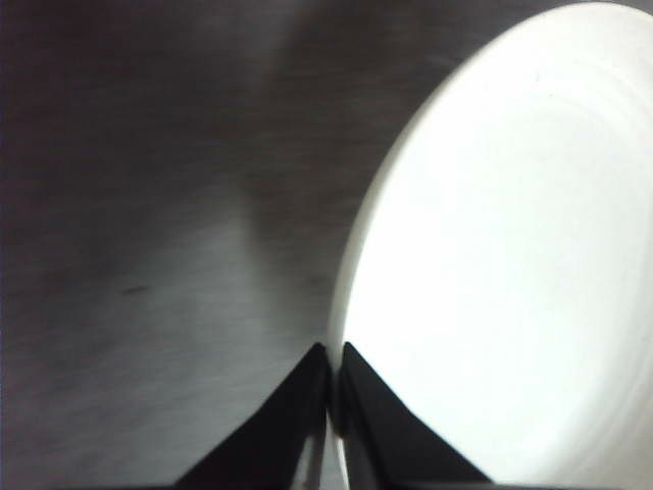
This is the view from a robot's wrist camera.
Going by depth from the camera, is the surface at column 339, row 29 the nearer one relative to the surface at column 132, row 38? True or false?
False

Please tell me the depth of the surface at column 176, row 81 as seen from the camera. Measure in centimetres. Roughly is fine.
15

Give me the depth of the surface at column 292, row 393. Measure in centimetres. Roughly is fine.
9

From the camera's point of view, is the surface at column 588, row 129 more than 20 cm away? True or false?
False

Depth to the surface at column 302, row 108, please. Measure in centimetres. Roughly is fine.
17

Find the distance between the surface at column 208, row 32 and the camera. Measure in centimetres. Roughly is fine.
15

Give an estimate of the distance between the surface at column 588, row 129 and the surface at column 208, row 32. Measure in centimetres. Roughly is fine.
13

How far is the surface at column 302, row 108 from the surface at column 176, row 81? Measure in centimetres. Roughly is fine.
5

